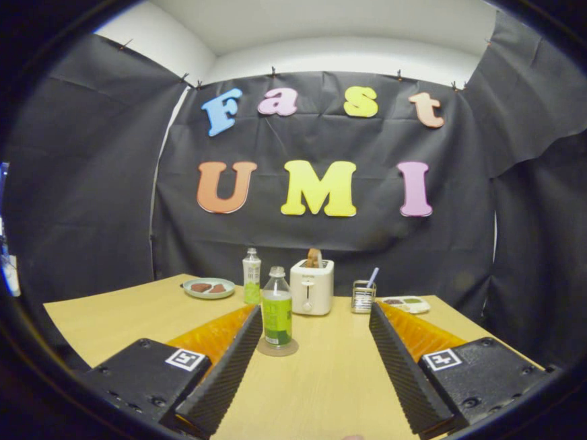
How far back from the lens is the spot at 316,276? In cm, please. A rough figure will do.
63 cm
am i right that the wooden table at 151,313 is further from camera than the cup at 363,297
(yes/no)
No
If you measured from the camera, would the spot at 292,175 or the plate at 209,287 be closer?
The plate at 209,287
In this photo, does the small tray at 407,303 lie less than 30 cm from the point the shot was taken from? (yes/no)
No
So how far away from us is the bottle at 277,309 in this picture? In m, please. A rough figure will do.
0.41 m
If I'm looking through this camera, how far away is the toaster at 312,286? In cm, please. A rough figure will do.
62 cm
